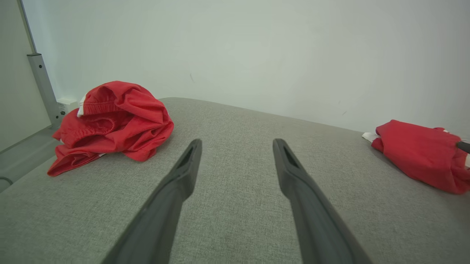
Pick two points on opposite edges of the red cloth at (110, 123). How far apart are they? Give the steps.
Actual size ≈ 18.8 cm
Edge pixels: (54, 133), (168, 114)
Size in pixels = √((168 - 54)² + (133 - 114)²) = 116 px
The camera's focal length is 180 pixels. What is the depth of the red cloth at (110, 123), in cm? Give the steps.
Distance from the camera = focal length · actual size / size in pixels = 180 · 18.8 / 116 = 29.2 cm
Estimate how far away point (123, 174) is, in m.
0.24
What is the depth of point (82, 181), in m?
0.23
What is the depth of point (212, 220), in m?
0.20
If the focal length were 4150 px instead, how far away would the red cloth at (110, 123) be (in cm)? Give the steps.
Distance from the camera = focal length · actual size / size in pixels = 4150 · 18.8 / 116 = 672.6 cm
